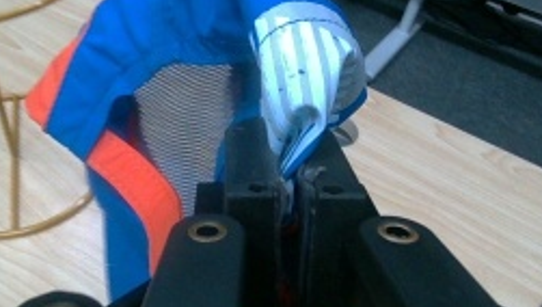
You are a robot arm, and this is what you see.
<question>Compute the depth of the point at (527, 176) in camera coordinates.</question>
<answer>46.3 cm</answer>
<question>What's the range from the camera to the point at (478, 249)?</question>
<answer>39.4 cm</answer>
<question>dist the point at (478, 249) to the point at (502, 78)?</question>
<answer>147.2 cm</answer>
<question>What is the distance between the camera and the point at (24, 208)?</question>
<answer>34.3 cm</answer>
